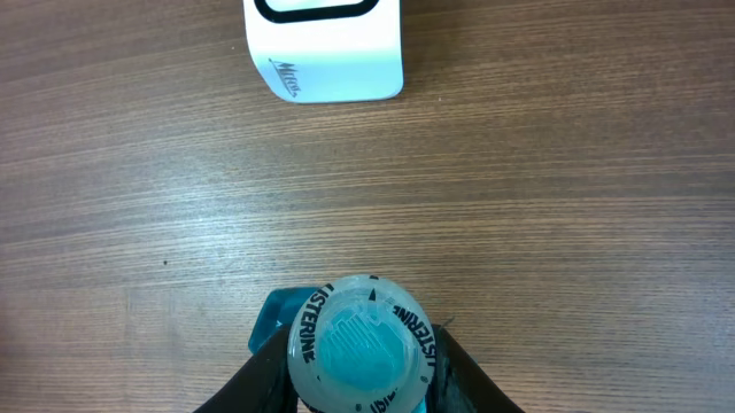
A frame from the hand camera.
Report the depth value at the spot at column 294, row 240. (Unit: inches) 10.2in.
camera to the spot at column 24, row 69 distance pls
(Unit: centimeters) 32.0cm.
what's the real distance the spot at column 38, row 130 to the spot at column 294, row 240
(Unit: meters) 0.247m.
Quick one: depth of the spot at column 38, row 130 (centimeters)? 31.0cm.
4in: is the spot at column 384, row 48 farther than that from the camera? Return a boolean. True
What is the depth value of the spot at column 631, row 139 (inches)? 9.0in.
